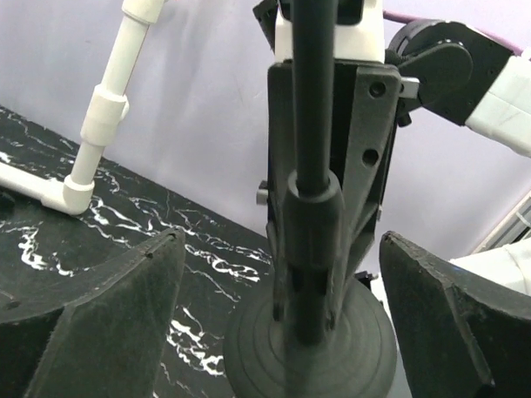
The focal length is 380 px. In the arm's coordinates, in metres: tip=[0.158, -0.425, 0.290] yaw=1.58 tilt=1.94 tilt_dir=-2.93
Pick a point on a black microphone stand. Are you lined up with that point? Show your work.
Black microphone stand: at (312, 198)
Where the gripper would land if lowered straight down: (280, 237)
Gap right in the image ≈ 0.000 m
Gap up in the image ≈ -0.009 m (as if seen from straight overhead; perspective puts the point's pixel above the landing spot)
Image right, in the arm's axes = (cos(yaw), sin(yaw)) = (cos(1.58), sin(1.58)) = (-0.009, 1.000)
Image up, in the arm's axes = (-sin(yaw), cos(yaw)) = (-1.000, -0.009)
Move = gap right · image right + gap up · image up = 0.000 · (-0.009, 1.000) + (-0.009) · (-1.000, -0.009) = (0.009, 0.000) m
Target = tip + move = (0.158, -0.425) + (0.009, 0.000) = (0.167, -0.425) m
Distance to move = √(0.009² + 0.000²) = 0.009 m
Lined up (within 0.02 m)? 0.009 < 0.02, so yes
